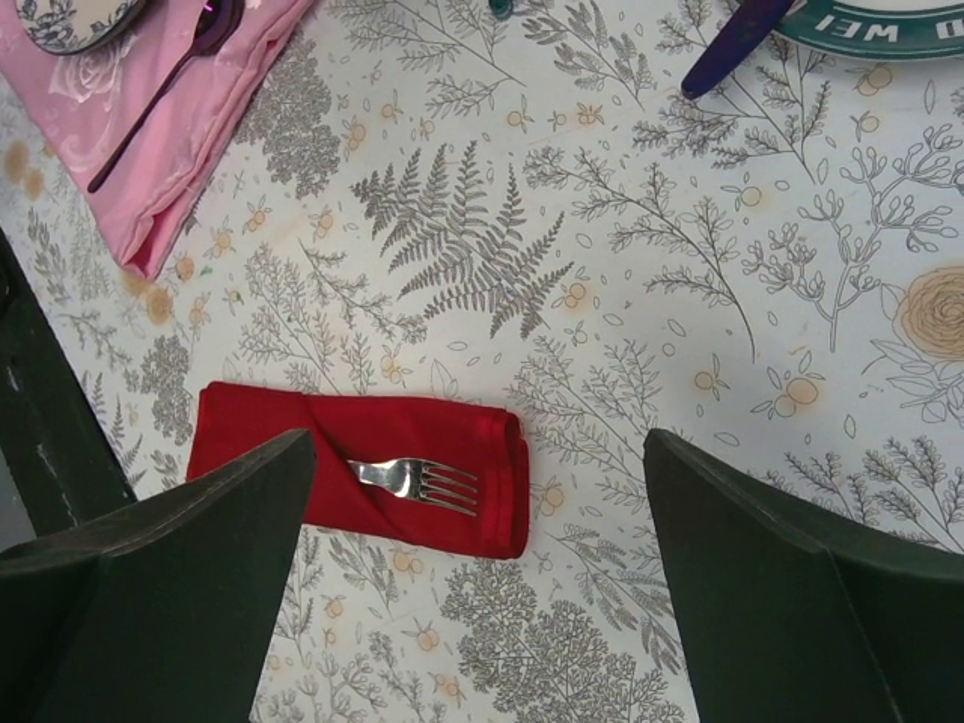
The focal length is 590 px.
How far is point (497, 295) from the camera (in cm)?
33.3
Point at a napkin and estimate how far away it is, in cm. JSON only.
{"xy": [85, 98], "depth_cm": 49.4}
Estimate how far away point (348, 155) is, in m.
0.381
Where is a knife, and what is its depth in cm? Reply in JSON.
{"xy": [741, 38], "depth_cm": 24.6}
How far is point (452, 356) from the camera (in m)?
0.344
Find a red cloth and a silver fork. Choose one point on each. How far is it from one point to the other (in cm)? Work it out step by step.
Red cloth: pixel (476, 440), depth ≈ 30.7 cm
Silver fork: pixel (424, 481), depth ≈ 33.4 cm
Difference across the image ≈ 4.0 cm
Depth difference = 33.4 - 30.7 = 2.7 cm
Straight-line distance = √(difference across the image² + depth difference²) = √(4.0² + 2.7²) = 4.8 cm
